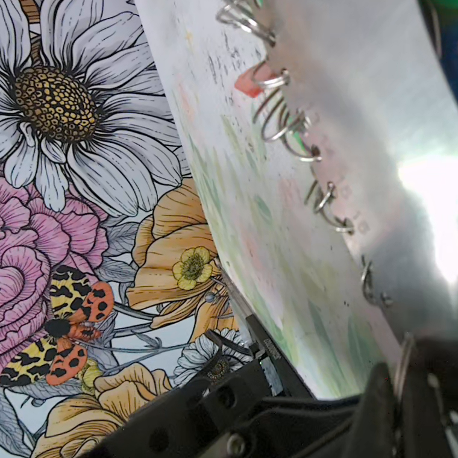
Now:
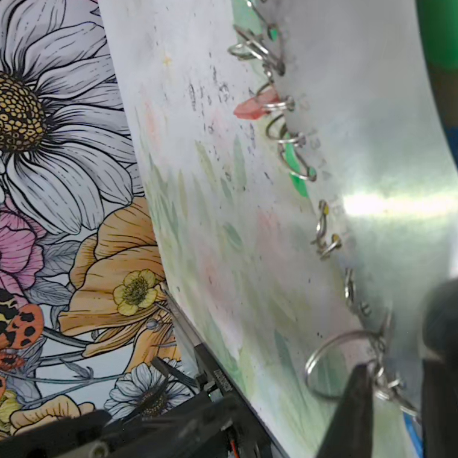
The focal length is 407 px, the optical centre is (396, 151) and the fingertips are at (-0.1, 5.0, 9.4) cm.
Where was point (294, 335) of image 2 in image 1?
[324, 304]
